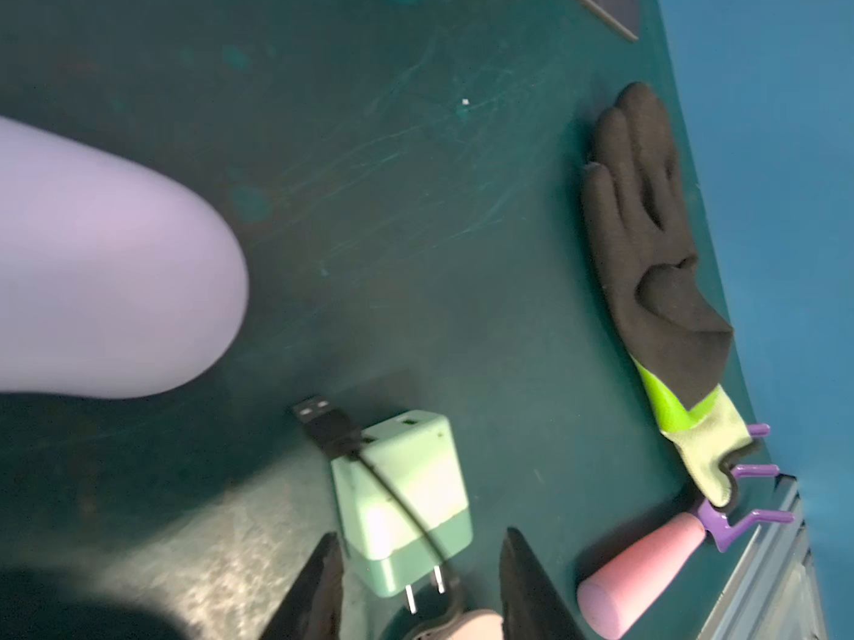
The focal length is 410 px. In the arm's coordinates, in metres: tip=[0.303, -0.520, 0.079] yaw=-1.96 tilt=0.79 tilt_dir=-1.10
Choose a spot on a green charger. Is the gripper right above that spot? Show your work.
Green charger: pixel (410, 448)
Where the gripper would land: (340, 482)
Error right in the image ≈ 0.021 m
Error up in the image ≈ 0.009 m
Image right, in the arm's axes = (cos(yaw), sin(yaw)) = (cos(-1.96), sin(-1.96)) = (-0.379, -0.925)
Image up, in the arm's axes = (-sin(yaw), cos(yaw)) = (0.925, -0.379)
Move = error right × image right + error up × image up = 0.021 × (-0.379, -0.925) + 0.009 × (0.925, -0.379) = (0.000, -0.023) m
Goal = tip + move = (0.303, -0.520) + (0.000, -0.023) = (0.303, -0.543) m
Length of the move = √(0.000² + (-0.023)²) = 0.023 m
Lined up (within 0.02 m)? 0.023 ≥ 0.02, so no
